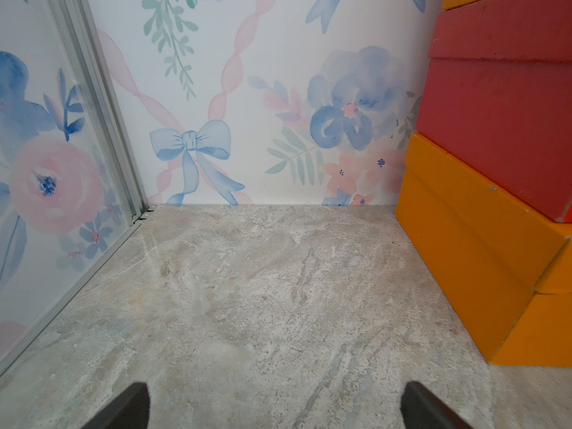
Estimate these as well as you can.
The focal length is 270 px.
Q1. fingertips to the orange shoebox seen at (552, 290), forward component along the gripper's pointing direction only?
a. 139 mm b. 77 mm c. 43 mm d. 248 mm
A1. b

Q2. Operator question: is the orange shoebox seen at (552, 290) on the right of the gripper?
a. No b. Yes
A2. b

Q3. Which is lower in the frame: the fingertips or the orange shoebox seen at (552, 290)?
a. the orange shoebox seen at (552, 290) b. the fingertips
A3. b

